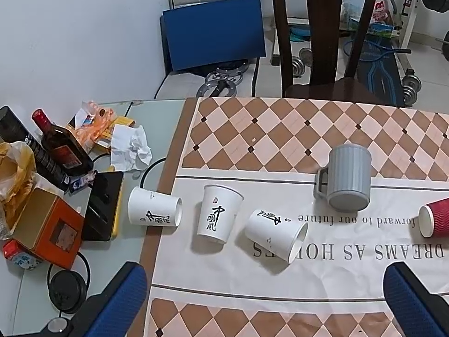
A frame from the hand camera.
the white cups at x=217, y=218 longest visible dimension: 3.5 inches
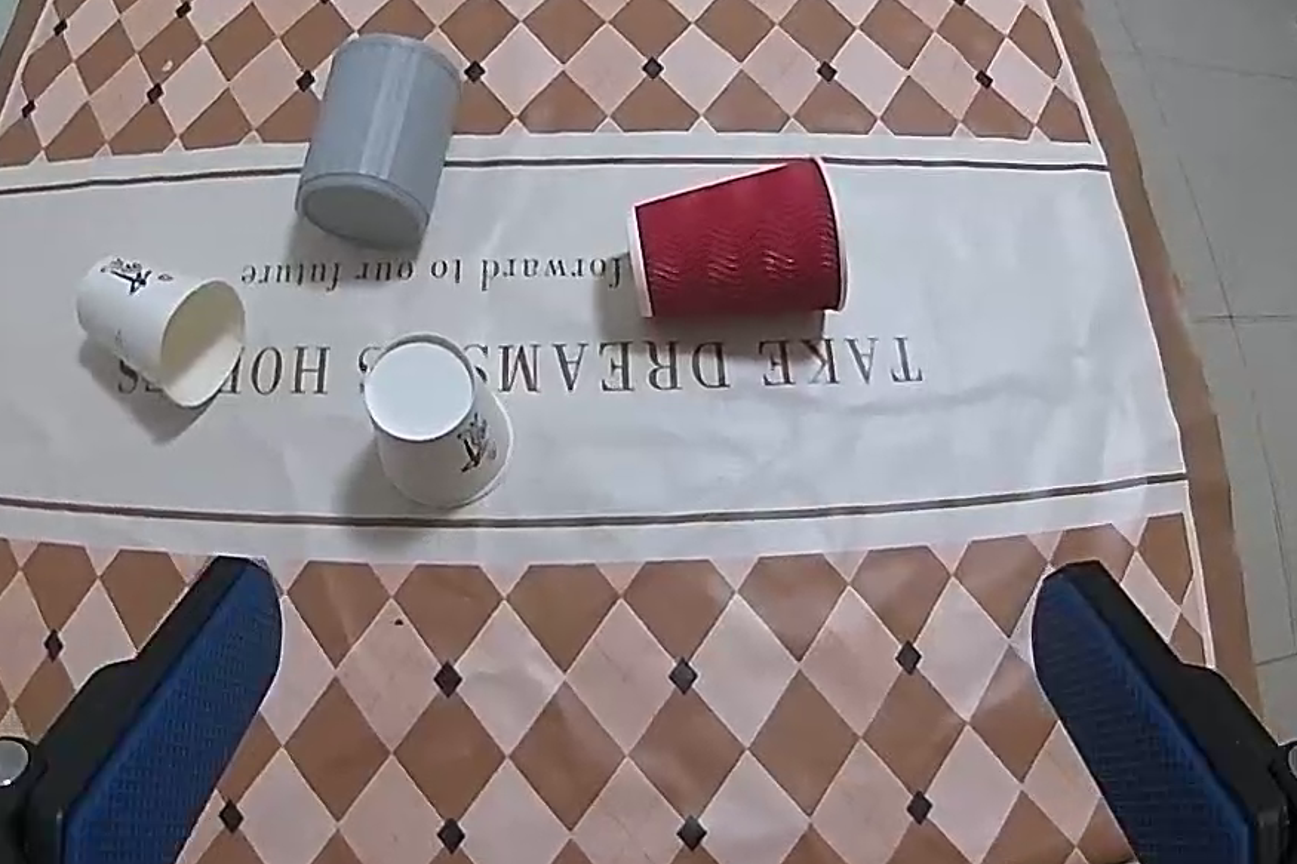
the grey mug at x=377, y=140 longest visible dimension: 4.9 inches
